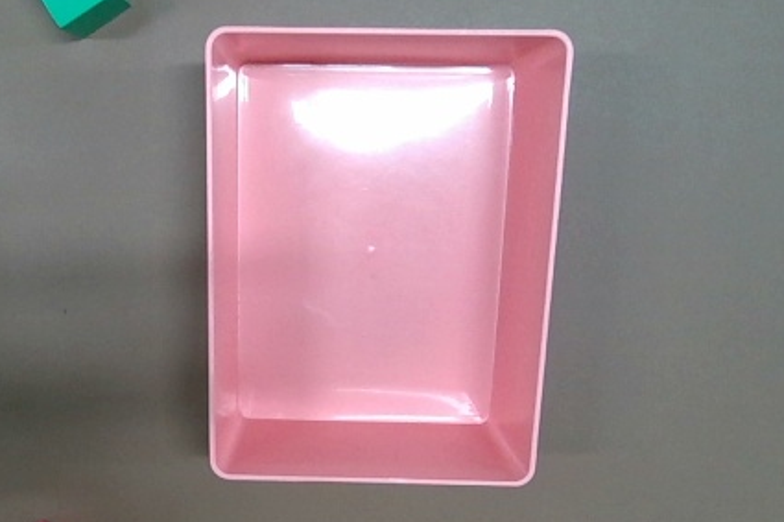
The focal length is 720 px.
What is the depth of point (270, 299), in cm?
60.8
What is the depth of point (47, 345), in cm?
62.5
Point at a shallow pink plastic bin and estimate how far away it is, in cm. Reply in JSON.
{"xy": [388, 161], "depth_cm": 57.8}
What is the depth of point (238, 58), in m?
0.54
